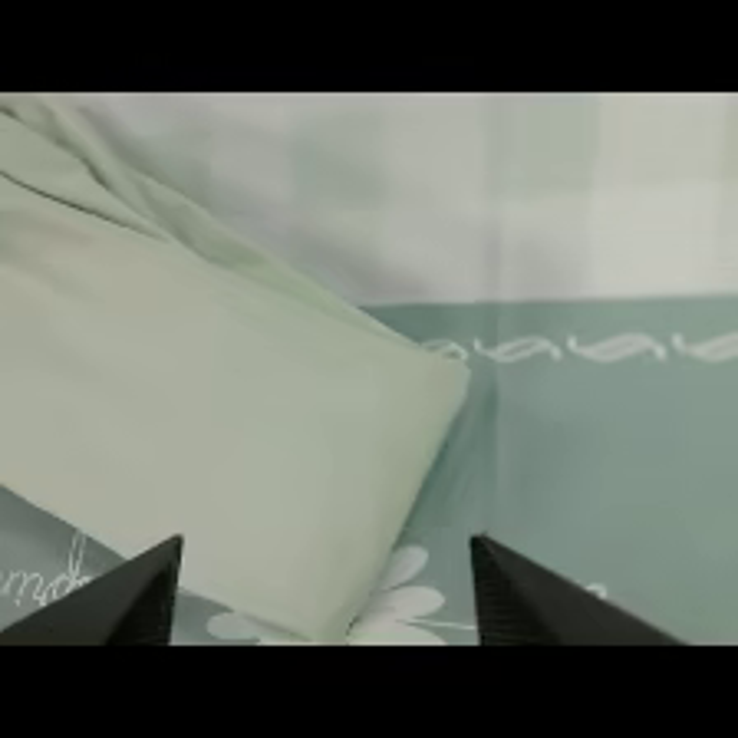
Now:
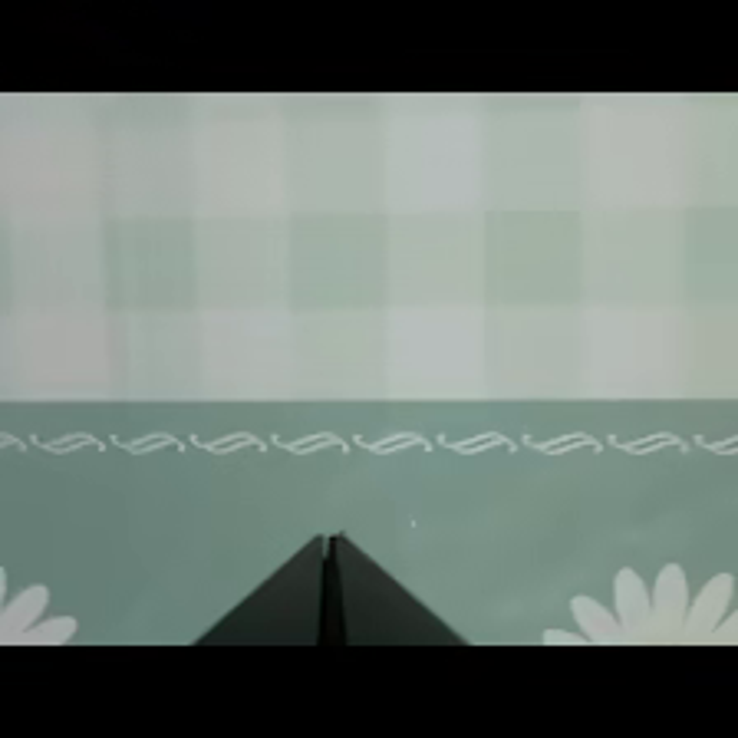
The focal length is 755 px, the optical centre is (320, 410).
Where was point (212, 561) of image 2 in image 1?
[584, 490]
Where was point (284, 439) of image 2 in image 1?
[696, 340]
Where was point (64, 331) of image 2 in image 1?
[423, 212]
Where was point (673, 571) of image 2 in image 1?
out of view
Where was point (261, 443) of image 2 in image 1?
[662, 344]
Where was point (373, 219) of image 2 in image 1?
out of view
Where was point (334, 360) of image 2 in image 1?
out of view
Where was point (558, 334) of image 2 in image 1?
out of view
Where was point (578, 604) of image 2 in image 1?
out of view
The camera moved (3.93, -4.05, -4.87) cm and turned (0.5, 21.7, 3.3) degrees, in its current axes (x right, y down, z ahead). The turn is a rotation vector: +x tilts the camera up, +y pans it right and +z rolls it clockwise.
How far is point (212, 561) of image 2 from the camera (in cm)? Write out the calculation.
Match in image 1: (584, 490)
Lens distortion: small
With the camera's turn undone = (584, 490) rotated by (-0.5, -21.7, -3.3) degrees = (292, 486)
Parallax in x = 292 - 212 = 80 px
Pixels from centre = 292 - 320 = -28 px
Depth = (focal length * move right - pixels from centre * move ahead) / parallax = (755 * 3.93 - (-28) * (-4.87)) / 80 = (2967.15 - 136.36) / 80 = 2830.79 / 80 = 35.4 cm
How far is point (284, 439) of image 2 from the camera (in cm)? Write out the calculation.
Match in image 1: (696, 340)
Lens distortion: small
With the camera's turn undone = (696, 340) rotated by (-0.5, -21.7, -3.3) degrees = (379, 342)
Parallax in y = 342 - 439 = -97 px
Pixels from centre = 342 - 410 = -68 px
Depth = (focal length * move down - pixels from centre * move ahead) / parallax = (755 * (-4.05) - (-68) * (-4.87)) / (-97) = (-3057.75 - 331.16) / (-97) = -3388.91 / (-97) = 34.9 cm
